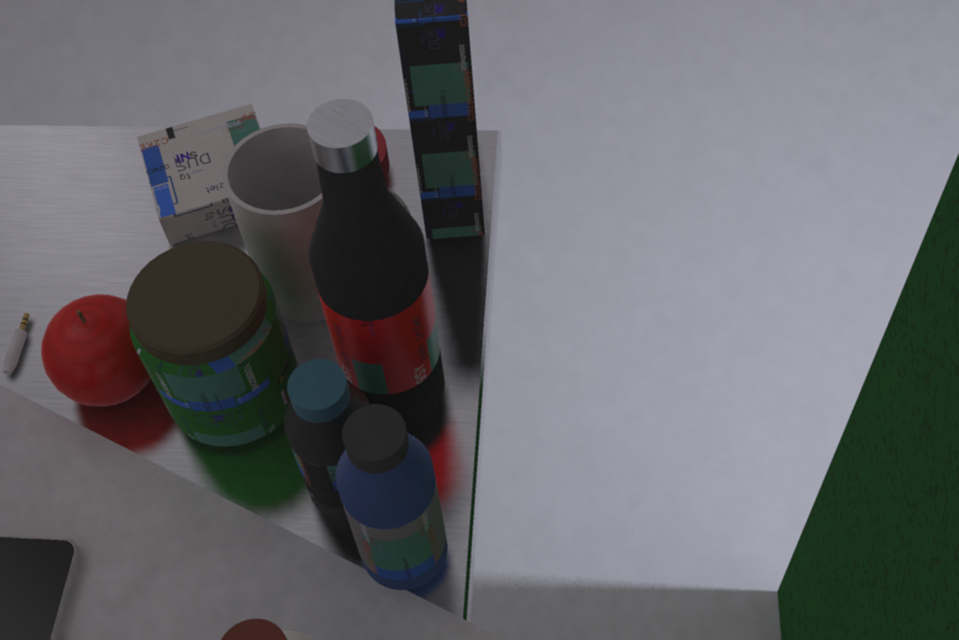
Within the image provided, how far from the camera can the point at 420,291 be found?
63.0 centimetres

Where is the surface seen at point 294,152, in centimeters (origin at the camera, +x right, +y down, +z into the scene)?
(-11.2, -10.1, 73.1)

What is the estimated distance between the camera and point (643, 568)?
1.580 m

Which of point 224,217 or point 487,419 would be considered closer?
point 224,217

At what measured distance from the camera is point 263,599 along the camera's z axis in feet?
2.178

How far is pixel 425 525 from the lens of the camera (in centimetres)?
61.1

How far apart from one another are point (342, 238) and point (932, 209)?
4.962 feet

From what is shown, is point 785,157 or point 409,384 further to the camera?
point 785,157

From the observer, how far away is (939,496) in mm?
883

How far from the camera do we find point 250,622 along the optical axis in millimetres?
500

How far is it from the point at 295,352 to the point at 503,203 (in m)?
1.206

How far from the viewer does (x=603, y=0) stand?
85.91 inches

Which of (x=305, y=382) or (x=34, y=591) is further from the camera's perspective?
(x=34, y=591)

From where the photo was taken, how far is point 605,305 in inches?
71.38

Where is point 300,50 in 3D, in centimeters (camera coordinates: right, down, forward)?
(-31.8, -47.9, 215.1)

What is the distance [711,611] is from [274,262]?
39.80 inches

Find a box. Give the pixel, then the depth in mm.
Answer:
[194, 171], 804 mm

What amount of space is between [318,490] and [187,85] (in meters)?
1.597
